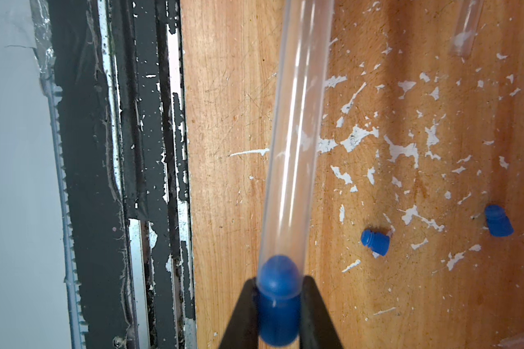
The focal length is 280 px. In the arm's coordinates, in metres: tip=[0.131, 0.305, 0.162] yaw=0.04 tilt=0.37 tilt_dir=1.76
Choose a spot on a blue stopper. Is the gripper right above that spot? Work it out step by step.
Blue stopper: pixel (277, 315)
Going straight down, the gripper lands at: (291, 180)
Offset right in the picture ≈ 0.000 m
Offset up in the picture ≈ 0.005 m (measured parallel to the ground, though from here the point appears below the landing spot)
Picture right, in the arm's axes = (cos(yaw), sin(yaw)) = (cos(0.04), sin(0.04)) = (0.999, 0.040)
Picture up, in the arm's axes = (-sin(yaw), cos(yaw)) = (-0.040, 0.999)
Move = offset right × picture right + offset up × picture up = 0.000 × (0.999, 0.040) + 0.005 × (-0.040, 0.999) = (0.000, 0.005) m
Goal = tip + move = (0.131, 0.305) + (0.000, 0.005) = (0.131, 0.310) m
Length of the move = √(0.000² + 0.005²) = 0.005 m
Lined up (within 0.02 m)? 0.005 < 0.02, so yes
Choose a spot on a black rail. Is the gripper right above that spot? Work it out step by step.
Black rail: pixel (134, 152)
Going straight down, the gripper lands at: (291, 180)
Offset right in the picture ≈ -0.145 m
Offset up in the picture ≈ 0.021 m
Picture right, in the arm's axes = (cos(yaw), sin(yaw)) = (cos(0.04), sin(0.04)) = (0.999, 0.040)
Picture up, in the arm's axes = (-sin(yaw), cos(yaw)) = (-0.040, 0.999)
Move = offset right × picture right + offset up × picture up = -0.145 × (0.999, 0.040) + 0.021 × (-0.040, 0.999) = (-0.146, 0.015) m
Goal = tip + move = (0.131, 0.305) + (-0.146, 0.015) = (-0.015, 0.320) m
Length of the move = √((-0.146)² + 0.015²) = 0.147 m
Lined up (within 0.02 m)? 0.147 ≥ 0.02, so no
